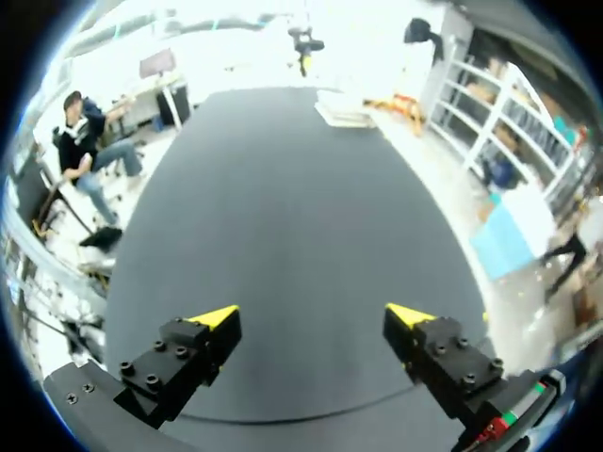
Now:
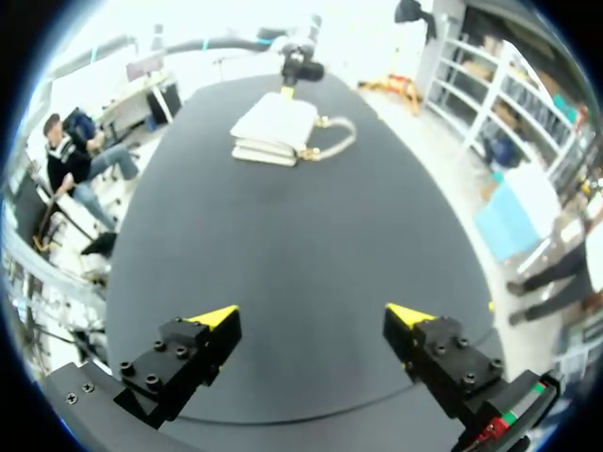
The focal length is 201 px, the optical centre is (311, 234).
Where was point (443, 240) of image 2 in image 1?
[440, 252]
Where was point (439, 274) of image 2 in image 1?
[436, 283]
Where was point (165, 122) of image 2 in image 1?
[172, 124]
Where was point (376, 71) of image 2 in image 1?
[382, 89]
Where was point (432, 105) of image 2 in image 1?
[435, 127]
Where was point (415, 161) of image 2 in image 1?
[416, 178]
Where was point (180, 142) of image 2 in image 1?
[191, 143]
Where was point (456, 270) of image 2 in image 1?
[452, 281]
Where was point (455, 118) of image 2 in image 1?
[456, 139]
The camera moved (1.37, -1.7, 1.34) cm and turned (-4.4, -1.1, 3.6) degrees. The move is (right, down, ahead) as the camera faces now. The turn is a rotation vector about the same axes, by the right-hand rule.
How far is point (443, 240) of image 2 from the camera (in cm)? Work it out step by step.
In image 1: (440, 252)
Lens distortion: too large to triangulate
Estimated depth ≈ 30.3 cm
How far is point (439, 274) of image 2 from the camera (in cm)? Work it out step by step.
In image 1: (436, 283)
Lens distortion: too large to triangulate
Estimated depth ≈ 27.0 cm
